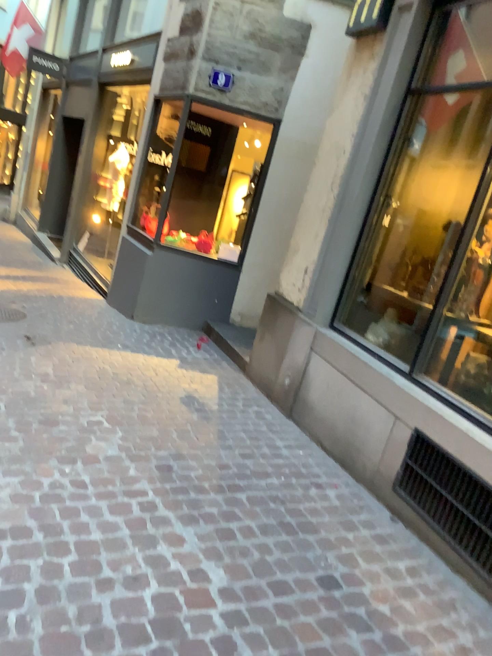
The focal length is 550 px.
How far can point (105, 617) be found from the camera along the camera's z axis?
63.5 inches

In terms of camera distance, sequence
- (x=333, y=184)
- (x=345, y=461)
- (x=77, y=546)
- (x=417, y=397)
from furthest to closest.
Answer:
1. (x=333, y=184)
2. (x=345, y=461)
3. (x=417, y=397)
4. (x=77, y=546)

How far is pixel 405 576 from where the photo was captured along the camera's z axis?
2.17 m

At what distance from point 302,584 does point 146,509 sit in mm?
685

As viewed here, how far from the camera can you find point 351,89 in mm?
3717

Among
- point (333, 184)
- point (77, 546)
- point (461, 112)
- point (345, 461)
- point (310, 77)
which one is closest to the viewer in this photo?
point (77, 546)

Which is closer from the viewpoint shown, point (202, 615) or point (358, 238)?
point (202, 615)

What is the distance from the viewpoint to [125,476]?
2.45 metres

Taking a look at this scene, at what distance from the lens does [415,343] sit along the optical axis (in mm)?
3223

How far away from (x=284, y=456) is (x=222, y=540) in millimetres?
995

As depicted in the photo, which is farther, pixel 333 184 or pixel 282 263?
pixel 282 263

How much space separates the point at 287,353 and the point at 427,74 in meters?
1.96

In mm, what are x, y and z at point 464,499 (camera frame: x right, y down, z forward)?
(922, 754, 2305)

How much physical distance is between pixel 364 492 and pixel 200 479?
0.87m

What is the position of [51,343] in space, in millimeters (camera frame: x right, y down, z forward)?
(-1516, 176, 4273)

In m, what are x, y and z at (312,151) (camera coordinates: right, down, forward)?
(0.51, -1.28, 4.11)

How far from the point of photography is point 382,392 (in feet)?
9.38

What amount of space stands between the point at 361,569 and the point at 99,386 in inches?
80.0

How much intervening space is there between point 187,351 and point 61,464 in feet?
8.49

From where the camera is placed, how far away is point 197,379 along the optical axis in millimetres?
4180

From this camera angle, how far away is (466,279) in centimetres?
275

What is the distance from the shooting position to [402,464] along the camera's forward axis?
265 centimetres

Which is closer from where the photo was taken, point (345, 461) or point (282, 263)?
point (345, 461)
